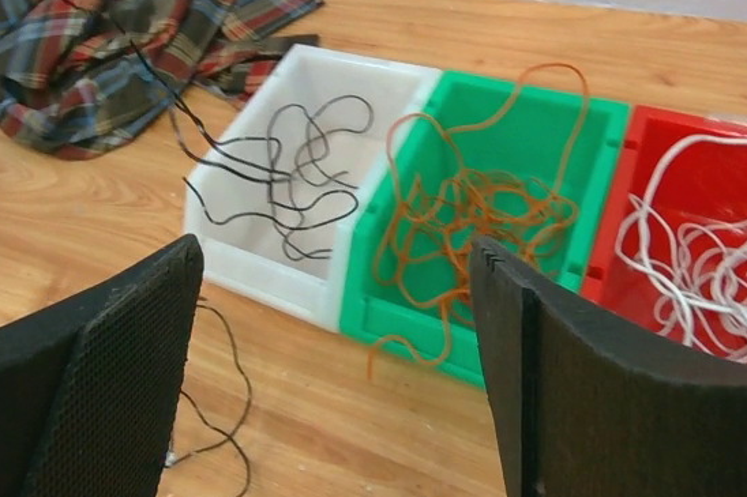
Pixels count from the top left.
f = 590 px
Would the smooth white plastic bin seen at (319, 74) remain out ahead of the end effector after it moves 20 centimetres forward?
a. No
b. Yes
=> b. Yes
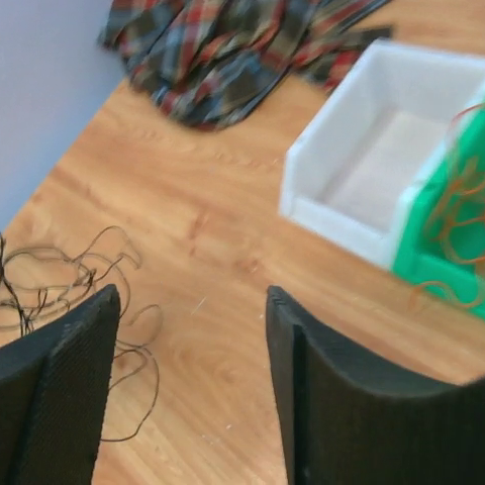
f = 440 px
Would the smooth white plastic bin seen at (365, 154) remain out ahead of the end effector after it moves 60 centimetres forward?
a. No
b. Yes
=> a. No
